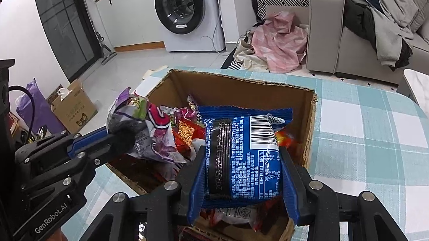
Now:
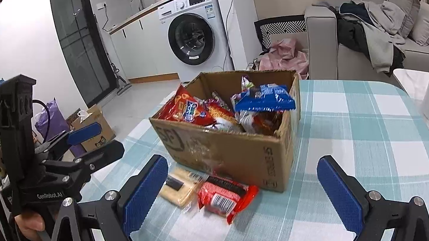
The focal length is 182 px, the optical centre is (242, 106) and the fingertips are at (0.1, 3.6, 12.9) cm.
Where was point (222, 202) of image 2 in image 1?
out of view
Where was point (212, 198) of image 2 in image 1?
out of view
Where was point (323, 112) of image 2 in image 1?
[334, 135]
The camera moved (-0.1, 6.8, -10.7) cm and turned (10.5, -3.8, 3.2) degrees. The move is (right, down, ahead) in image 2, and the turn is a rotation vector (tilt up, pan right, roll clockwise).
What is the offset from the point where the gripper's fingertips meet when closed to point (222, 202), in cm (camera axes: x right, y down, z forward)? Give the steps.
Match in image 1: out of view, so can't triangulate
Depth ≈ 19.8 cm
Right of the camera ≈ -2.5 cm
Down from the camera ≈ 11.7 cm
Offset = (right, down, depth) - fingertips = (-2.5, 11.7, 19.8) - (0.1, 3.6, 12.9) = (-2.6, 8.1, 6.9) cm
Would the fingertips close on that exact spot? no
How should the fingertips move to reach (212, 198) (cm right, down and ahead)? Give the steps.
Match in image 1: out of view, so can't triangulate
Depth ≈ 20.4 cm
Right of the camera ≈ -3.7 cm
Down from the camera ≈ 11.5 cm
Offset = (right, down, depth) - fingertips = (-3.7, 11.5, 20.4) - (0.1, 3.6, 12.9) = (-3.8, 7.9, 7.5) cm
Would the fingertips close on that exact spot? no
